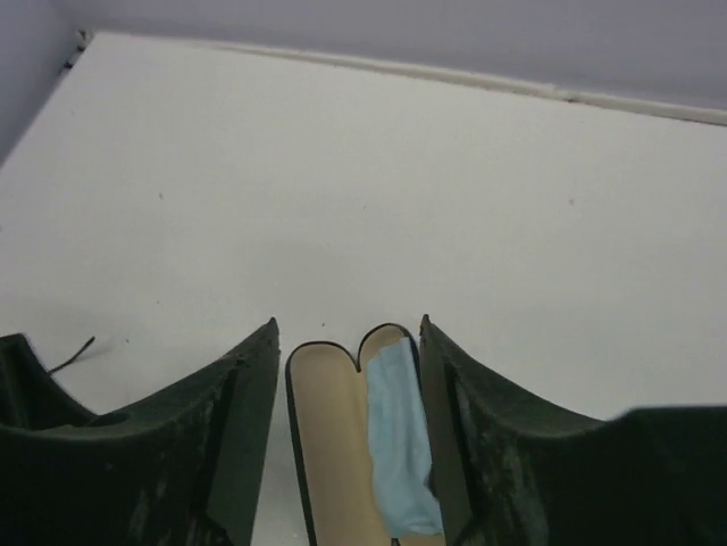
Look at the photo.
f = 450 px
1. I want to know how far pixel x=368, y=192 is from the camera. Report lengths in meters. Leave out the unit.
0.412
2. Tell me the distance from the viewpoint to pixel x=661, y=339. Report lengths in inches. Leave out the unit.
12.8
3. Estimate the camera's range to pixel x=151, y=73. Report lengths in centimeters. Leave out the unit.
52.2
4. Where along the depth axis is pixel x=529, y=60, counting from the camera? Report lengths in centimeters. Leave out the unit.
43.1
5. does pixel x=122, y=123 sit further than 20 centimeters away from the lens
Yes
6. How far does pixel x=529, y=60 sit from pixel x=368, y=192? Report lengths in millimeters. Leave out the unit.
207
